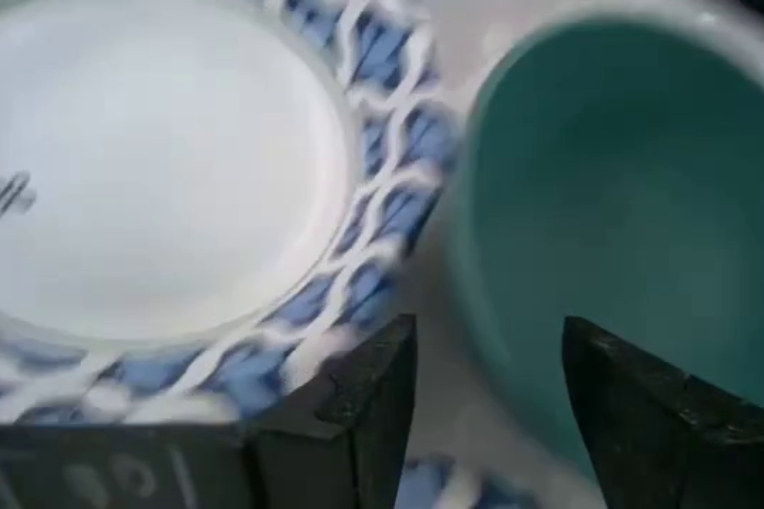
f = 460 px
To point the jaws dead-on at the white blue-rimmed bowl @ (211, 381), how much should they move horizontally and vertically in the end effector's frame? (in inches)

Depth aside, aligning with the white blue-rimmed bowl @ (211, 381) needs a move of 2.9 inches left and 0.8 inches down.

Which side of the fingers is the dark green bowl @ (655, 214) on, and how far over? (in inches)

With respect to the gripper tips, the lateral displacement of the dark green bowl @ (655, 214) is 3.2 inches right.

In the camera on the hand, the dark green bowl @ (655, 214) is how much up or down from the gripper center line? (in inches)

In the end effector frame, the vertical misalignment between the approach axis and the dark green bowl @ (655, 214) is 0.1 inches up.

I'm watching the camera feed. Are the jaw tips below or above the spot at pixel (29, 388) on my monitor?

The jaw tips appear above the spot at pixel (29, 388) in the picture.

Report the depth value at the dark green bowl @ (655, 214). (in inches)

The camera is separated from the dark green bowl @ (655, 214) by 7.9 inches.

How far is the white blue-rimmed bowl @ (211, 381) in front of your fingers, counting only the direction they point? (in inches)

The forward offset of the white blue-rimmed bowl @ (211, 381) from the gripper's fingertips along the approach axis is 0.3 inches.

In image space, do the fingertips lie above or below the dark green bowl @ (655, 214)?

The fingertips appear below the dark green bowl @ (655, 214) in the image.

